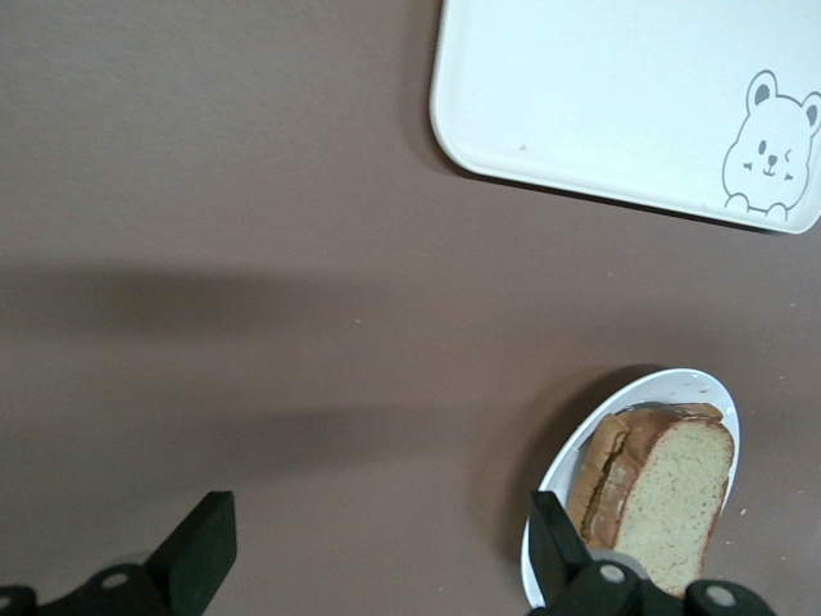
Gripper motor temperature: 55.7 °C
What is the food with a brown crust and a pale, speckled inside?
Sliced bread
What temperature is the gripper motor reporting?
The gripper motor is reporting 55.7 °C.
What about the plate located at column 679, row 380, within 60 centimeters of the jaw tips?
yes
What's the along-axis gap between the gripper tips and the top slice located at column 674, row 493? Reply in plain English.
About 16.3 centimeters.
Estimate how far the top slice located at column 674, row 493 sits to the left or right of the gripper tips. Reply in plain English.
Best guess: 18.5 centimeters right.
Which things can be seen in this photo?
Bread slices, a white dish, a white tray with a bear drawing, black gripper fingers
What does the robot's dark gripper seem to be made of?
It seems to be made of black plastic or metal.
